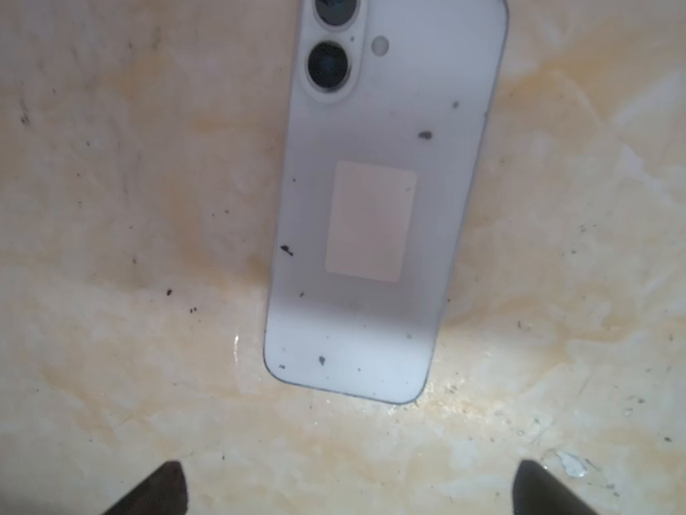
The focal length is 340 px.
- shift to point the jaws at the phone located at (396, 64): right by 0.019 meters, up by 0.101 meters
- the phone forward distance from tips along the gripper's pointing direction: 0.080 meters
